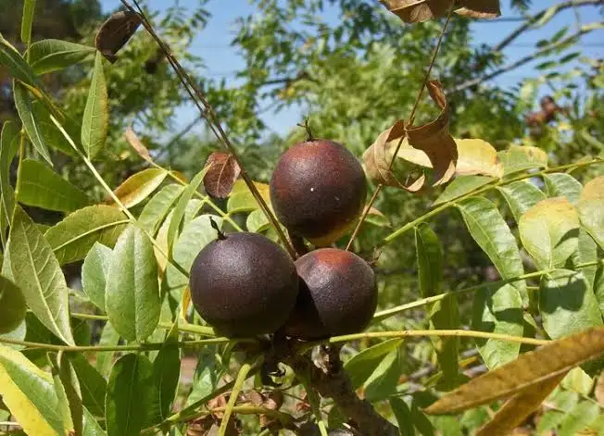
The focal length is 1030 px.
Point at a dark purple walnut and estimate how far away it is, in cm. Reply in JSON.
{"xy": [244, 284], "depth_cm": 29.1}
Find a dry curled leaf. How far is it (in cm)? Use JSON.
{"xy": [415, 151], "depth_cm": 32.7}
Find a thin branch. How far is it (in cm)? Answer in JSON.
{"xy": [466, 291], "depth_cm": 31.4}
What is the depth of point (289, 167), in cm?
31.8
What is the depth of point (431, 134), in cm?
30.6
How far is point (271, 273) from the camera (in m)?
0.291
